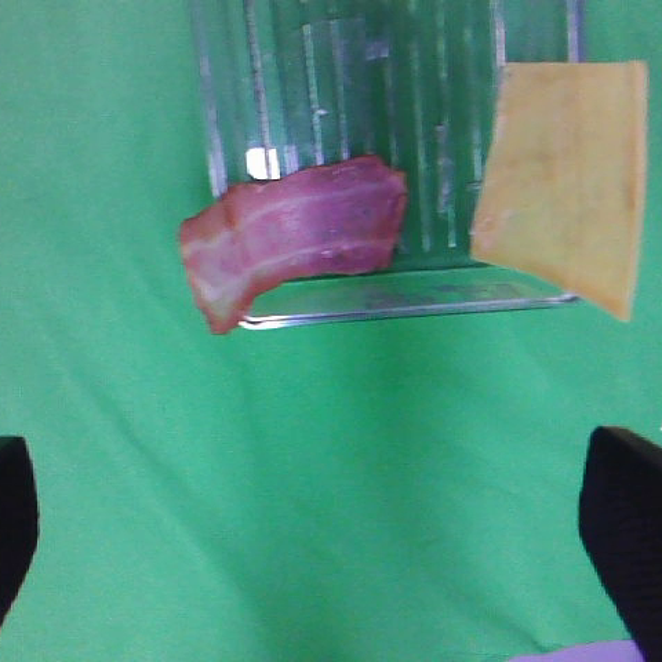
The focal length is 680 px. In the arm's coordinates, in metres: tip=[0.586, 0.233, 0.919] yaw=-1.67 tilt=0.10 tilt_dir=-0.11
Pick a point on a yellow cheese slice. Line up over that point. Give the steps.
Yellow cheese slice: at (566, 181)
Where the gripper would land: (300, 270)
Gap right in the image ≈ 0.095 m
Gap up in the image ≈ 0.042 m
Image right, in the arm's axes = (cos(yaw), sin(yaw)) = (cos(-1.67), sin(-1.67)) = (-0.099, -0.995)
Image up, in the arm's axes = (-sin(yaw), cos(yaw)) = (0.995, -0.099)
Move = gap right · image right + gap up · image up = 0.095 · (-0.099, -0.995) + 0.042 · (0.995, -0.099) = (0.032, -0.099) m
Target = tip + move = (0.586, 0.233) + (0.032, -0.099) = (0.618, 0.134) m
Length of the move = √(0.032² + (-0.099)²) = 0.104 m
Lined up before moving (within 0.02 m)? 0.104 ≥ 0.02, so no
